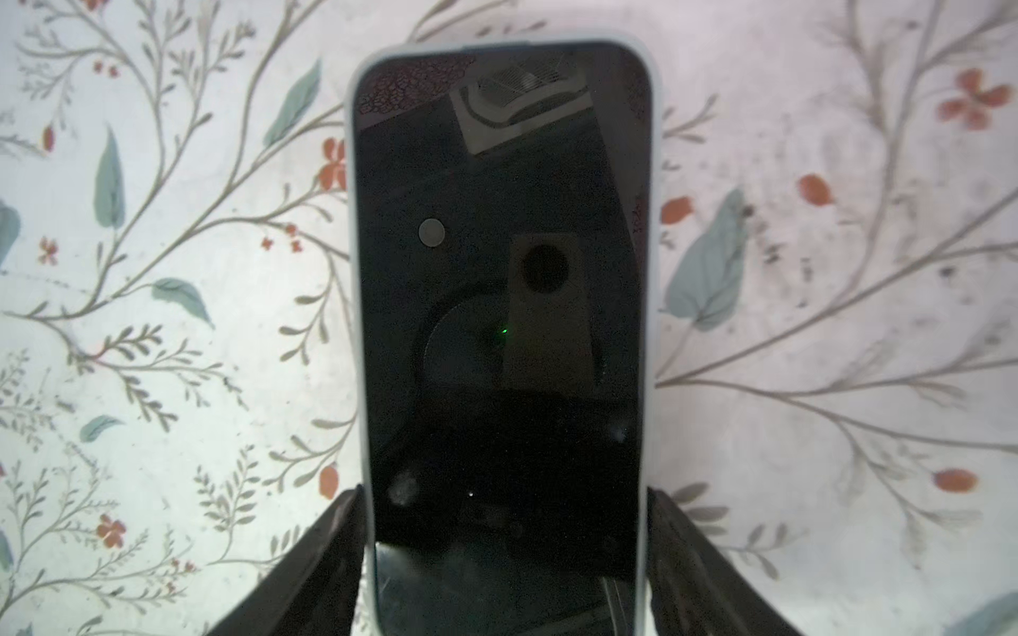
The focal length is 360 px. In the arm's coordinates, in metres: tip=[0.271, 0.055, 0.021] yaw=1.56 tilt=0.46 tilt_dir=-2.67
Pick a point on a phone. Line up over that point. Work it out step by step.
Phone: at (500, 142)
Going straight down, the gripper lands at: (504, 506)
Offset right in the picture ≈ -0.001 m
Offset up in the picture ≈ 0.090 m
Picture right, in the arm's axes = (cos(yaw), sin(yaw)) = (cos(1.56), sin(1.56)) = (0.011, 1.000)
Picture up, in the arm's axes = (-sin(yaw), cos(yaw)) = (-1.000, 0.011)
Move = offset right × picture right + offset up × picture up = -0.001 × (0.011, 1.000) + 0.090 × (-1.000, 0.011) = (-0.090, 0.000) m
Goal = tip + move = (0.271, 0.055) + (-0.090, 0.000) = (0.181, 0.055) m
Length of the move = √((-0.090)² + 0.000²) = 0.090 m
Lined up already (within 0.02 m)? 0.090 ≥ 0.02, so no
